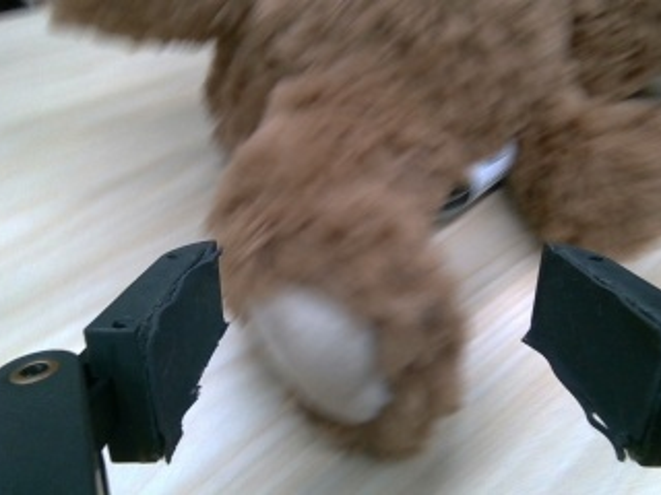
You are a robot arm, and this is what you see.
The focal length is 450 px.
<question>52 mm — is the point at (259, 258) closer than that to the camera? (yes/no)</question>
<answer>No</answer>
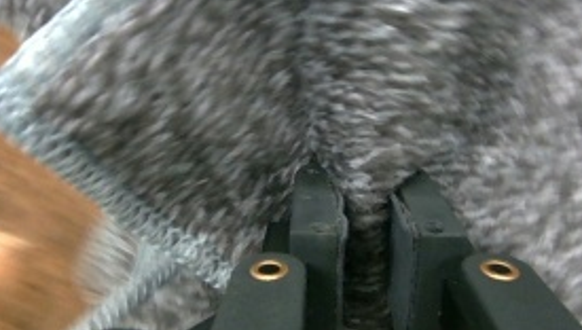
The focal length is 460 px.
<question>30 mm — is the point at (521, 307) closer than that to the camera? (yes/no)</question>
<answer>No</answer>
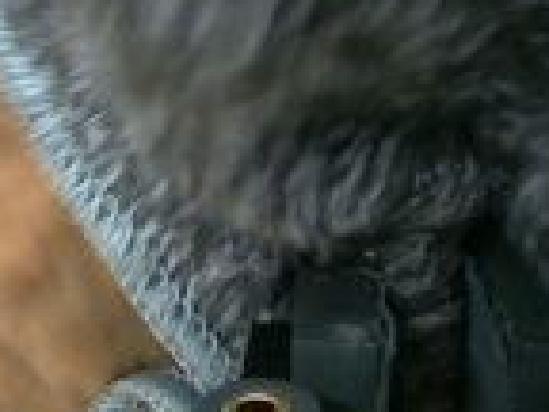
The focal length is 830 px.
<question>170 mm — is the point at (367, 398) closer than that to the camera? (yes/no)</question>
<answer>Yes</answer>
